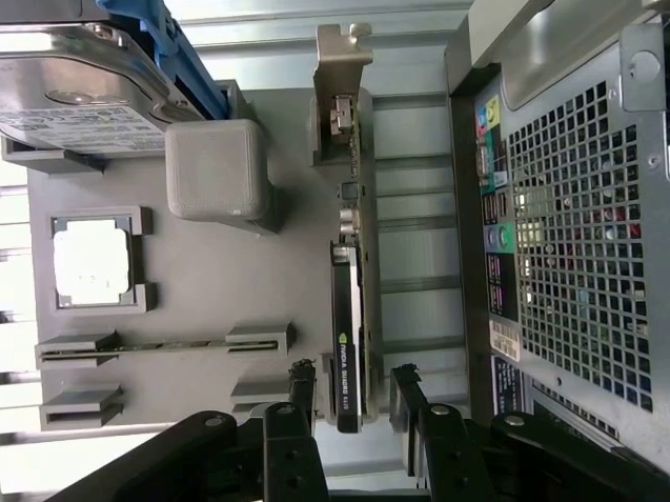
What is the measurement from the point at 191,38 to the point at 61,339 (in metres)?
0.206

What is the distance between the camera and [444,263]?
0.272 metres

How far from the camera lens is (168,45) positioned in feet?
0.444

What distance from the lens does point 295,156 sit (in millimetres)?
263

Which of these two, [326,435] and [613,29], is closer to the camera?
[613,29]

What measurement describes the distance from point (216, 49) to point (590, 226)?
238mm

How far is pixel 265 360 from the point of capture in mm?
264

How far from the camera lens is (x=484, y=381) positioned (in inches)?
10.10

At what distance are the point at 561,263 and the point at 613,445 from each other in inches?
2.83

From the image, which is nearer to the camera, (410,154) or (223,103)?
(223,103)

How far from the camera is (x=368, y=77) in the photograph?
0.879 ft

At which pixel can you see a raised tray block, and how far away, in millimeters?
[219, 172], 123 millimeters

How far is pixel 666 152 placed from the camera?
119mm

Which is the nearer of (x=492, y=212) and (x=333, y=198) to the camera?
(x=492, y=212)

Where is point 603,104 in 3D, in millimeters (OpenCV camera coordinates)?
(93, -51, 143)

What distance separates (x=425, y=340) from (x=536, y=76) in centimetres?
16.5

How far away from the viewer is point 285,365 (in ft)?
0.867

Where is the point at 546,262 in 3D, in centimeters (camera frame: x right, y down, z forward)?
(9.7, 0.5, 19.0)
